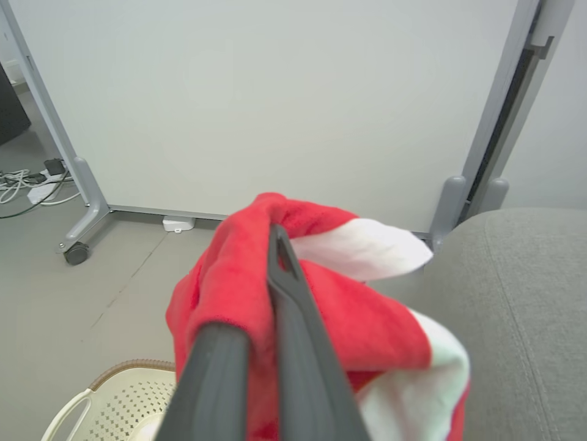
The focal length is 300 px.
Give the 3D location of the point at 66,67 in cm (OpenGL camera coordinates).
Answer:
(-51.6, 35.1, -61.9)

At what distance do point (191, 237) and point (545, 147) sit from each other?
33.32 inches

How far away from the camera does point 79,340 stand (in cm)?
60.9

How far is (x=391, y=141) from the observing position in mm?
623

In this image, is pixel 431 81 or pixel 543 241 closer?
pixel 543 241

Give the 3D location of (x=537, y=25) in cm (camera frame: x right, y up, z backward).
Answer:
(38.1, 30.4, -47.5)

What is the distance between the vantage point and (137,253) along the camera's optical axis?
819 millimetres

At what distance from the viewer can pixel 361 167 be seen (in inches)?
26.39

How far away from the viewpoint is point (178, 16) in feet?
1.739

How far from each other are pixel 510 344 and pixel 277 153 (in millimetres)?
535

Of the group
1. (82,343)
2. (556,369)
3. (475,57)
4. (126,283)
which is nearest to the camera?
(556,369)

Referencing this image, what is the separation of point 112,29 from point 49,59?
199mm

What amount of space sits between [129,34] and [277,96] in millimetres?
322

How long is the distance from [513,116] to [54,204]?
1.371 meters

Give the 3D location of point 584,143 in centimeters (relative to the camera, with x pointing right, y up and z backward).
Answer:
(52.8, 14.0, -56.4)

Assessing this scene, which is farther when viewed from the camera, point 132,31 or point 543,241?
point 132,31

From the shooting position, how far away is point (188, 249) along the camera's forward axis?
0.830 m

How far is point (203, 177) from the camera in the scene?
755mm

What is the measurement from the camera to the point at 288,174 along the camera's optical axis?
0.708 m

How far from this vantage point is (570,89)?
515 mm

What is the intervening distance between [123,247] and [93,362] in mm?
356

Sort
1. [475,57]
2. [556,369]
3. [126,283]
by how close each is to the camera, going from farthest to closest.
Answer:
[126,283] → [475,57] → [556,369]

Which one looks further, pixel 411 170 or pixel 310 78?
pixel 411 170
